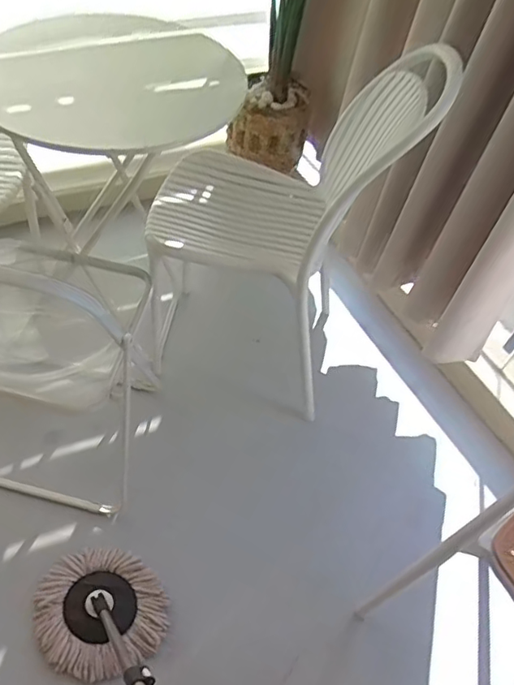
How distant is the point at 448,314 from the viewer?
1794 mm

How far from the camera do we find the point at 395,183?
143.2cm

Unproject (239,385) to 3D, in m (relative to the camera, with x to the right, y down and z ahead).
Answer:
(-0.058, 0.132, 1.542)

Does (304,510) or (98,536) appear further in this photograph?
(304,510)

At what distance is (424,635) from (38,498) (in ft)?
3.175

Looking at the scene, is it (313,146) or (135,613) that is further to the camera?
(313,146)

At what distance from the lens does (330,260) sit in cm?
197.2

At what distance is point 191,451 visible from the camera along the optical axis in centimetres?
151.8

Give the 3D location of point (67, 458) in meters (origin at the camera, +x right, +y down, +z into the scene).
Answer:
(-0.512, 0.314, 1.374)

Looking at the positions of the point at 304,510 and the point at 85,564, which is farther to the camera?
the point at 304,510

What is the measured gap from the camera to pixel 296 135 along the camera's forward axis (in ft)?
6.473

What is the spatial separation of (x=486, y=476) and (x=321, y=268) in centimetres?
87.6

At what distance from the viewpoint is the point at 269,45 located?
1875 mm

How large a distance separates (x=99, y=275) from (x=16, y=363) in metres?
0.345

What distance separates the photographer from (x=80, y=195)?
2010 millimetres

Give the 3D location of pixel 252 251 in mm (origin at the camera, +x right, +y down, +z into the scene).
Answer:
(-23, -192, 1327)

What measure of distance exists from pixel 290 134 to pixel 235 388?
88.5 centimetres

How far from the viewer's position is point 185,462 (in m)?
1.508

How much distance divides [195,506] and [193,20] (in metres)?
1.527

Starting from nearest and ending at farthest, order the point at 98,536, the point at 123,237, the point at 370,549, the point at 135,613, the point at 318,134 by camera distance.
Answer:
1. the point at 135,613
2. the point at 98,536
3. the point at 370,549
4. the point at 123,237
5. the point at 318,134

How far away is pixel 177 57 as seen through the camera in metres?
1.318

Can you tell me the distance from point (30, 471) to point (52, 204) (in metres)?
0.650

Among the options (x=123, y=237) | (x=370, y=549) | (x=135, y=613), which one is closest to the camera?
(x=135, y=613)
